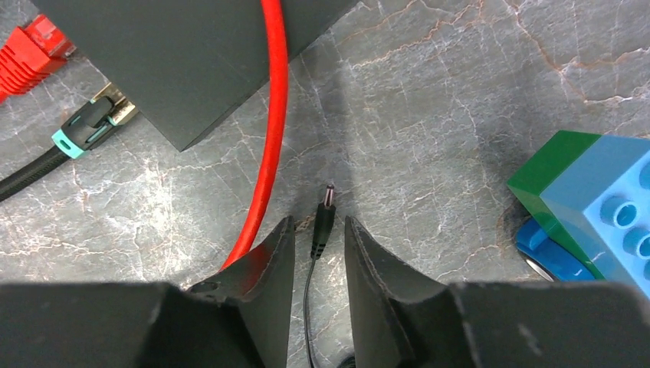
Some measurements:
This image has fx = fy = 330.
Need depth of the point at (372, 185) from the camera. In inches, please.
Approximately 6.1in
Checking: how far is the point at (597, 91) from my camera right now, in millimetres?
Approximately 157mm
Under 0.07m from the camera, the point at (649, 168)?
No
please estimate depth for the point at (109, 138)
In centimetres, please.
Approximately 13.5cm
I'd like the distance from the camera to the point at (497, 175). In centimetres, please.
Approximately 16.1cm
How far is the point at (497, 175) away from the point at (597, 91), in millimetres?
Approximately 61mm
